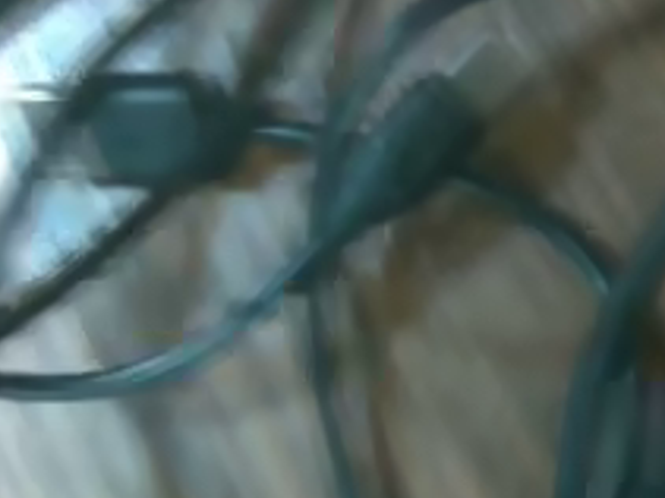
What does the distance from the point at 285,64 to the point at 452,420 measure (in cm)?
5.2

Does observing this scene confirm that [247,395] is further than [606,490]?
Yes

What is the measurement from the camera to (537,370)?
0.122 meters

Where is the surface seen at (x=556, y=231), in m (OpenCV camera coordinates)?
(0.027, -0.002, 0.122)

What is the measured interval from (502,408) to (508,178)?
0.093 ft

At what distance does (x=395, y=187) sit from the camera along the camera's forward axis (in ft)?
0.425

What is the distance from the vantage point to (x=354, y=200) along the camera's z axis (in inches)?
5.24

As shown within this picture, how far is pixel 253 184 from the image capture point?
0.472ft

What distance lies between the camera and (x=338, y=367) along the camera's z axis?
0.444 ft

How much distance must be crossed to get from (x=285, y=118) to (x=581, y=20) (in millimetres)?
42

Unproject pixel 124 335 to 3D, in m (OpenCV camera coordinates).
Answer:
(-0.028, 0.012, 0.152)

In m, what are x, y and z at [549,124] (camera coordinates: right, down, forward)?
(0.027, -0.015, 0.124)

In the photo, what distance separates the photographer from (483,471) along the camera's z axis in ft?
0.408

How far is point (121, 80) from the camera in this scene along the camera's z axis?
15.4 centimetres

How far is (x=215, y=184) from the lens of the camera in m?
0.147

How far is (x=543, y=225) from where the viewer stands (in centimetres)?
12.3

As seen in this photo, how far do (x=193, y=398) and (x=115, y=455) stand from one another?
0.050 feet

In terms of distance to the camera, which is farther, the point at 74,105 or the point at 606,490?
the point at 74,105

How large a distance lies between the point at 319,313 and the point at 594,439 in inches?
1.60
